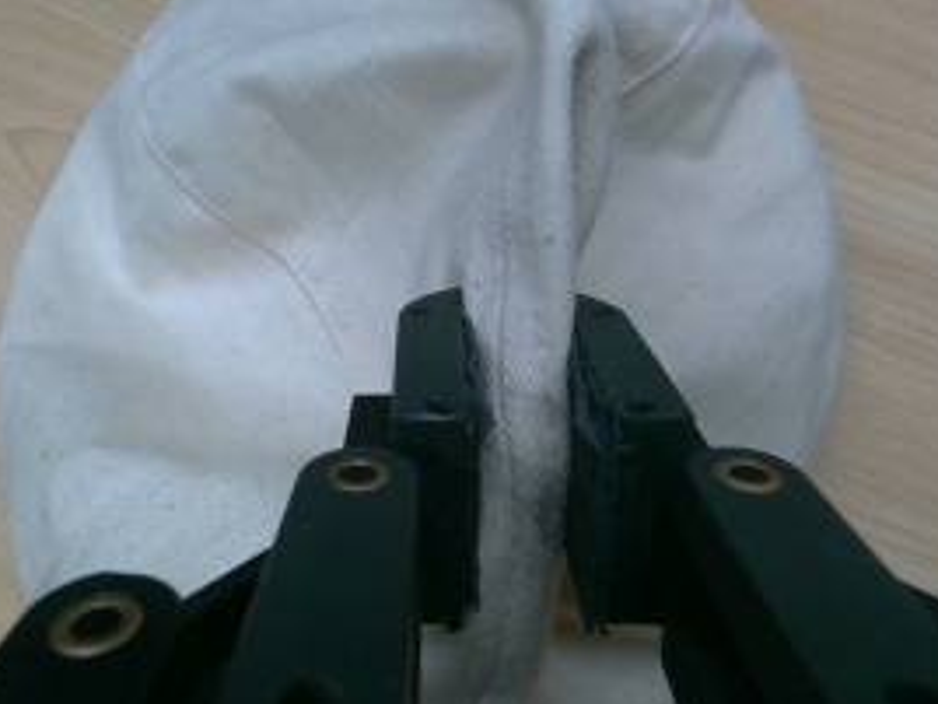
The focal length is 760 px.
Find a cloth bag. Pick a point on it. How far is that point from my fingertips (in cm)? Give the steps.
Where the fingertips would meet: at (499, 348), depth ≈ 11.2 cm
Cloth bag: at (453, 92), depth ≈ 15.6 cm
Forward = object depth − fingertip depth = 15.6 − 11.2 = 4.4 cm
Right of the fingertips ≈ -0.6 cm
Down from the fingertips ≈ -5.0 cm
Total distance = √(forward² + right² + down²) = √(4.4² + (-0.6)² + (-5.0)²) = 6.7 cm
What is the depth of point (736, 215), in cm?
17.0
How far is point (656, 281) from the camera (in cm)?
16.3
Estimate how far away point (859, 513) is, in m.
0.165
